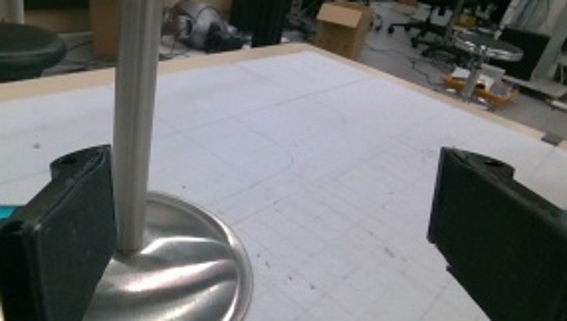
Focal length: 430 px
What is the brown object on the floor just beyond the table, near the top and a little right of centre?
An open cardboard box
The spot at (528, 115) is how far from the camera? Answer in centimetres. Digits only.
286
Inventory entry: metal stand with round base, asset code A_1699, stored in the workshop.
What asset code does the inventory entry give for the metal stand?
A_1699
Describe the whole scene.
Two black gripper fingers reach over a large table with a white, marked surface and a light wooden edge. A silver pole on a round, shiny metal base stands at the left. Behind the table is a cluttered room with stools, a cardboard box and cables on a grey floor.
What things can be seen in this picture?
A metal pole on a round shiny base, two black gripper fingers, a white-topped table, a cardboard box, stools and some cables.
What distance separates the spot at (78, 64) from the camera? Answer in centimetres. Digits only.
211
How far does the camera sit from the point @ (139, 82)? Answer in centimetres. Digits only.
18
